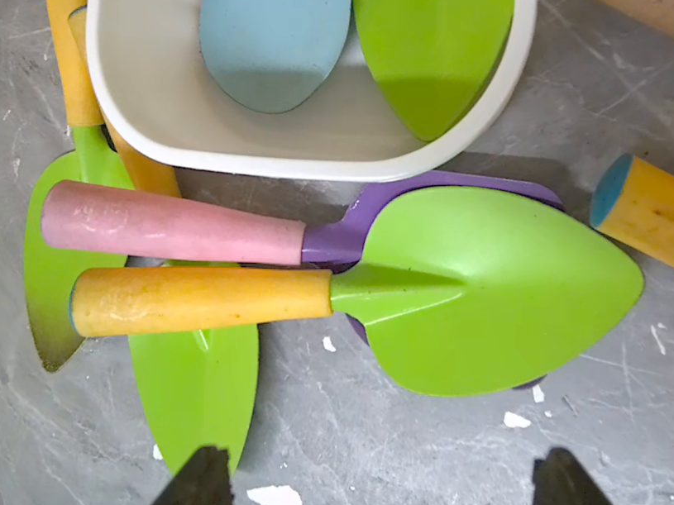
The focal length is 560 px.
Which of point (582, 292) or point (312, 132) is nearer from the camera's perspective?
point (582, 292)

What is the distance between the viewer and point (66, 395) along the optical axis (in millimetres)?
307

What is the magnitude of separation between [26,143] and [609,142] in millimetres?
295

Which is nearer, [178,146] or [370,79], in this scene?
[178,146]

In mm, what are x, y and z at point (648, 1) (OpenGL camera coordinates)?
(97, 73, -160)

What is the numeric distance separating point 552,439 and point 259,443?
12.5 centimetres

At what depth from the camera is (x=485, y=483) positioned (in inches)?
8.92

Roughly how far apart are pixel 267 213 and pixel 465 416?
114 millimetres

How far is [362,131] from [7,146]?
213 millimetres

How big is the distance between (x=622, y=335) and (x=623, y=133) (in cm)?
6.8

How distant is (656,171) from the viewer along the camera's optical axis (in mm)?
169

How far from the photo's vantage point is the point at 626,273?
0.184 metres

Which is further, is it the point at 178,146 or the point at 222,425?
the point at 222,425

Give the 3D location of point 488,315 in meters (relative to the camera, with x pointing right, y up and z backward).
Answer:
(0.057, -0.020, -0.210)

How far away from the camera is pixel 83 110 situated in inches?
10.81

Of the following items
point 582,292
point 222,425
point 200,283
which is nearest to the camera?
point 582,292

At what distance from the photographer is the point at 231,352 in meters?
0.258

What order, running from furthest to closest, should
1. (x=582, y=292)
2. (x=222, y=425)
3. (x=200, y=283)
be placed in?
(x=222, y=425)
(x=200, y=283)
(x=582, y=292)

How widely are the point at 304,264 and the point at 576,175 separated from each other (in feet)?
0.363

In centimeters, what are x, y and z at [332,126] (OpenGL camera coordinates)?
(-0.1, 5.1, -23.5)

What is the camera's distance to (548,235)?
198 millimetres

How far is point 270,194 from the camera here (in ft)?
0.834

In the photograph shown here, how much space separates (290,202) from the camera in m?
0.251
